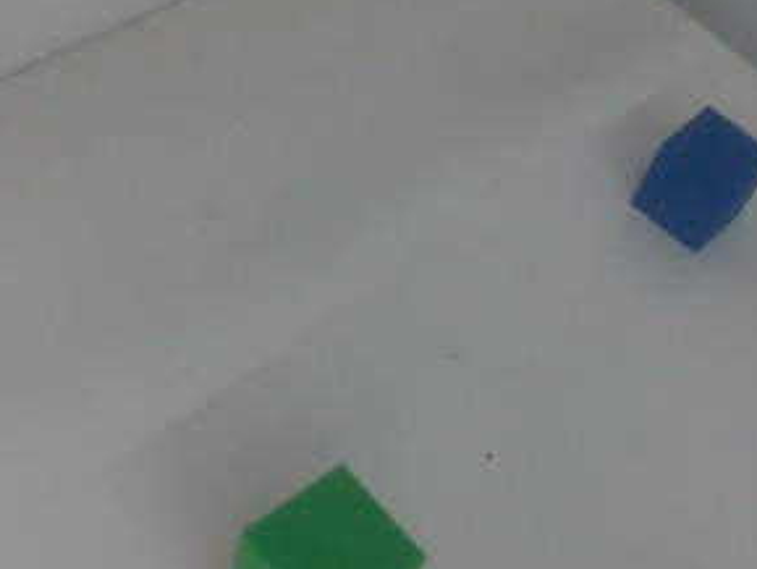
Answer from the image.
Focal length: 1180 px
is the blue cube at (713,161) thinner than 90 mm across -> Yes.
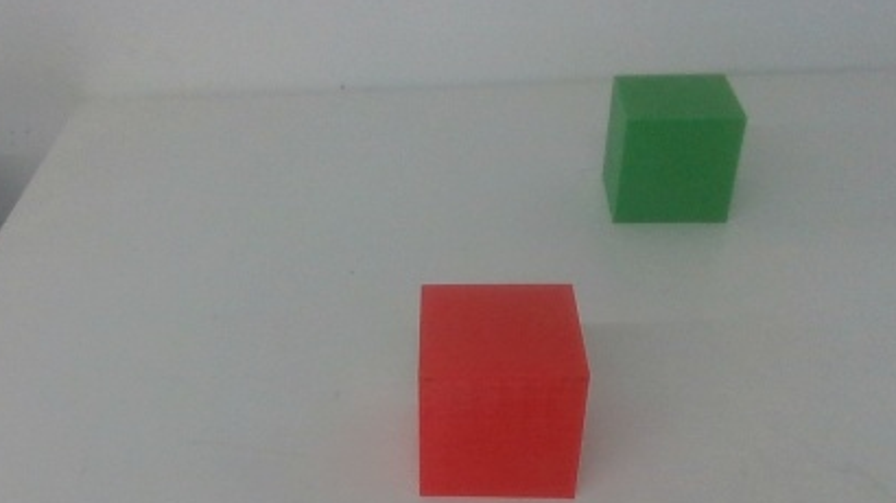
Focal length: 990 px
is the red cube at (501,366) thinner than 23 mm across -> No.
